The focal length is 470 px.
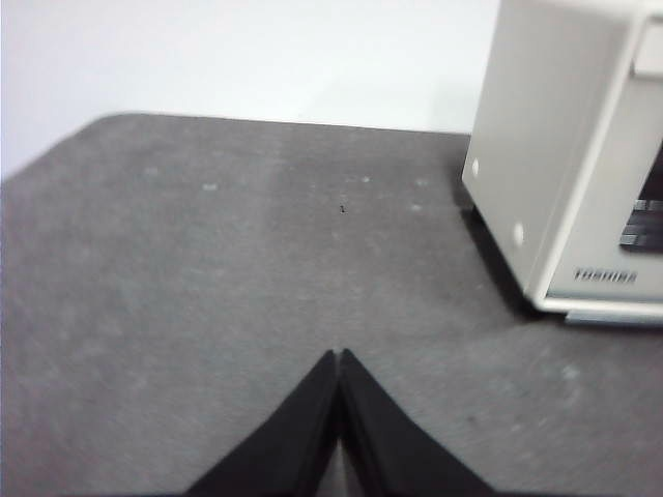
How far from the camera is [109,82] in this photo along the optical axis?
0.68m

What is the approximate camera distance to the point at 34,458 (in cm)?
22.8

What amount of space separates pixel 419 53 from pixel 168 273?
1.616 ft

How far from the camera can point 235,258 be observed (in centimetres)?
39.0

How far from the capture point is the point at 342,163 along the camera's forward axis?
1.939 feet

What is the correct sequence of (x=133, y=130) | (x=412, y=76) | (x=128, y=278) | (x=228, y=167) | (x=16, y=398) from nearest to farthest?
(x=16, y=398) < (x=128, y=278) < (x=228, y=167) < (x=133, y=130) < (x=412, y=76)

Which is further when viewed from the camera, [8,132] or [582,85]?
[8,132]

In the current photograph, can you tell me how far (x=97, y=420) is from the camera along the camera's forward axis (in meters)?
0.25

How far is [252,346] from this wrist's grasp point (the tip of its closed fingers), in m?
0.19

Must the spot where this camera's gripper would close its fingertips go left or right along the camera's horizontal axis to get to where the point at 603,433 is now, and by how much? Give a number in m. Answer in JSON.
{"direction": "right", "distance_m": 0.148}

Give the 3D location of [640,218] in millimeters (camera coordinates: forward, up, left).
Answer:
(284, 18, -181)

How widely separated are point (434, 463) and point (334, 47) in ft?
2.20

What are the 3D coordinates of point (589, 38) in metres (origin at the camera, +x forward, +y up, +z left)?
(0.259, 0.116, -0.137)

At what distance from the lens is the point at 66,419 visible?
24.7 cm

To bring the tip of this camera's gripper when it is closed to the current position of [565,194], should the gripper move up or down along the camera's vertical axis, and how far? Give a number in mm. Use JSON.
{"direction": "up", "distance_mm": 62}

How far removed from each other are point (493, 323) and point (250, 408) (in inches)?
7.23

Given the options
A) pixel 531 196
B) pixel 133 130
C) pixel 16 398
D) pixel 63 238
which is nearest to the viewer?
pixel 16 398

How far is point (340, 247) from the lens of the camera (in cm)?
41.5

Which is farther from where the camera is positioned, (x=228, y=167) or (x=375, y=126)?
(x=375, y=126)

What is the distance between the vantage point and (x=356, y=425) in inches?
3.41

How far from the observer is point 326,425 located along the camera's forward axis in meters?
0.10

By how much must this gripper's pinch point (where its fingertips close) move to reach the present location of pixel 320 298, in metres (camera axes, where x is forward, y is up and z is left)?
(0.228, -0.008, 0.015)

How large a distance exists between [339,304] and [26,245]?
260mm

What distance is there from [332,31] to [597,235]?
0.50 meters

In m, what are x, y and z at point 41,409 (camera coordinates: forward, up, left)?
(0.252, -0.086, 0.159)

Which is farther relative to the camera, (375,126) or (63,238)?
(375,126)

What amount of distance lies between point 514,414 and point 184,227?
0.31 metres
